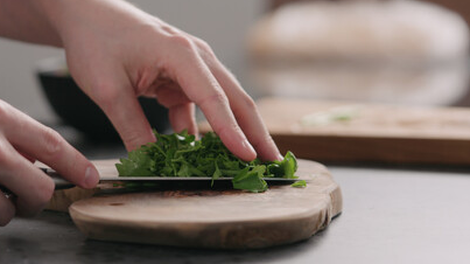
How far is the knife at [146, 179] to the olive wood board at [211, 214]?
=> Approx. 84 mm
